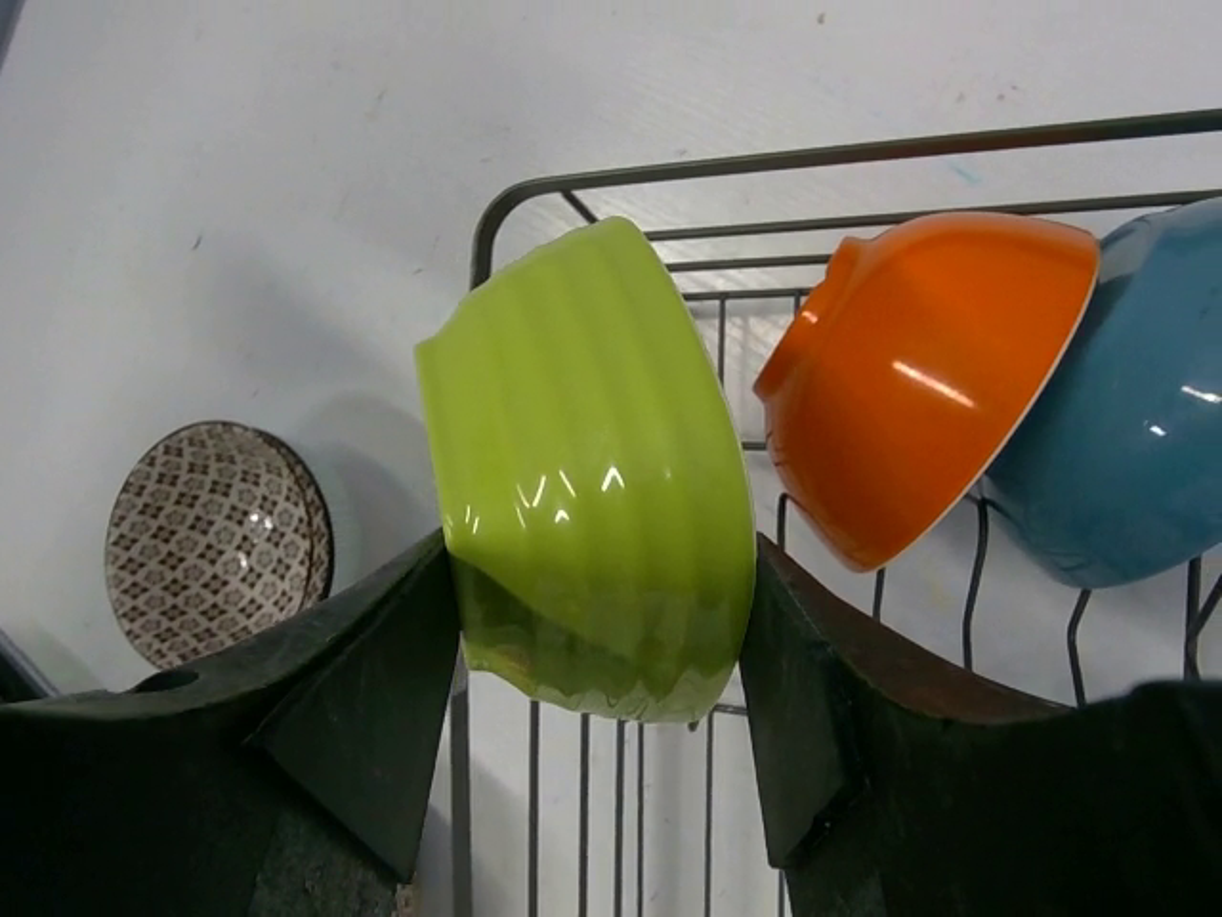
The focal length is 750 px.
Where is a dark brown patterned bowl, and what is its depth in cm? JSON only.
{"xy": [218, 535], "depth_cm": 38.6}
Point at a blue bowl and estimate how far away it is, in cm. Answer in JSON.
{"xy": [1104, 482], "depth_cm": 17.7}
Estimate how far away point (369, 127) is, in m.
0.396
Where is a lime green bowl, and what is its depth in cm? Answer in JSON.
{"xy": [592, 472], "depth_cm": 11.9}
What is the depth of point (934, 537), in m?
0.301
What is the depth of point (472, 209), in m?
0.375
